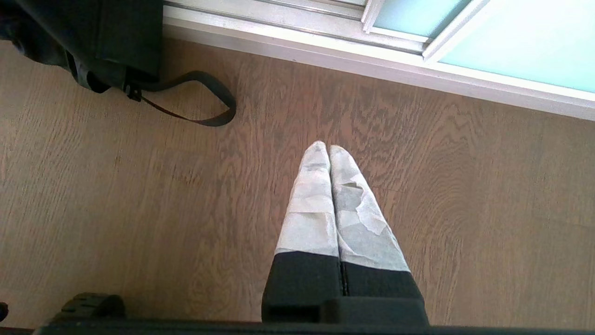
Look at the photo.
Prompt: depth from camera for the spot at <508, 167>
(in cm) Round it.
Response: Approximately 64 centimeters

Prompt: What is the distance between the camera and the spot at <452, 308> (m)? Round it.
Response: Approximately 0.63 meters

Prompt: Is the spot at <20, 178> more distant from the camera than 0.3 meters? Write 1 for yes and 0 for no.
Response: 1

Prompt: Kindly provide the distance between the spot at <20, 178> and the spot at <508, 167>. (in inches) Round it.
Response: Approximately 40 inches

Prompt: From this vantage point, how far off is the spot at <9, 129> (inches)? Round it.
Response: Approximately 24 inches

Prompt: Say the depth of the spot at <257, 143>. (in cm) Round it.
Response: Approximately 62 centimeters

